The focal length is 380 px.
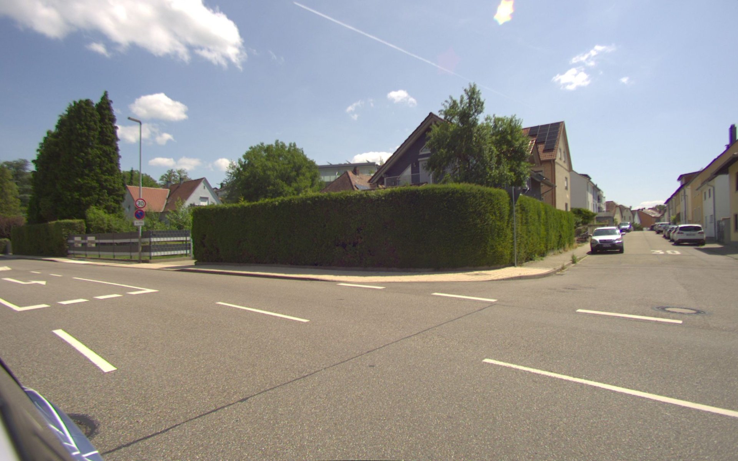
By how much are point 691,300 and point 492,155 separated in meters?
11.1

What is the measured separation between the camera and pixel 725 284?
10.2 metres

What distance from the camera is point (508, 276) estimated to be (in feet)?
39.9

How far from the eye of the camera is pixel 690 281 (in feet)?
35.3

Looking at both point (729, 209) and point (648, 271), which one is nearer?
point (648, 271)

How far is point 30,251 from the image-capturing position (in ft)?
117

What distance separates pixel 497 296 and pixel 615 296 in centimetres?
262

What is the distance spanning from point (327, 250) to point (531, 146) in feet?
40.5

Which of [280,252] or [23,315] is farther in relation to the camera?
[280,252]

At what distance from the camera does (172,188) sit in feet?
186

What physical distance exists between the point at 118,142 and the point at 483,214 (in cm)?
3784

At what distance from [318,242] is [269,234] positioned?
260 cm

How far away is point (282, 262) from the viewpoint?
1494cm

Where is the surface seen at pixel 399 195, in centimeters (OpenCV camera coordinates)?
(125, -113, 1308)

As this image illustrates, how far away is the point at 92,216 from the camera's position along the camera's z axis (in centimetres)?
3219

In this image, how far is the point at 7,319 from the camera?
7.22 metres

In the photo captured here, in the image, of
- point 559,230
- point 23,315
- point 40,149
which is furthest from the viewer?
point 40,149

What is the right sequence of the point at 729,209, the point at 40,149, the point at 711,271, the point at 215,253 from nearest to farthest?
the point at 711,271 < the point at 215,253 < the point at 729,209 < the point at 40,149

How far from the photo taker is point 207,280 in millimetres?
12794

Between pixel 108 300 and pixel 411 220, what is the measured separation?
8855 mm

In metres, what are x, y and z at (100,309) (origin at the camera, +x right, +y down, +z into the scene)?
(-5.38, 1.60, 7.86)

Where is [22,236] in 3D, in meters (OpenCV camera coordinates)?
(-33.57, 0.66, 37.71)

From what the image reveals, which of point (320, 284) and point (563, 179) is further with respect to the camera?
point (563, 179)
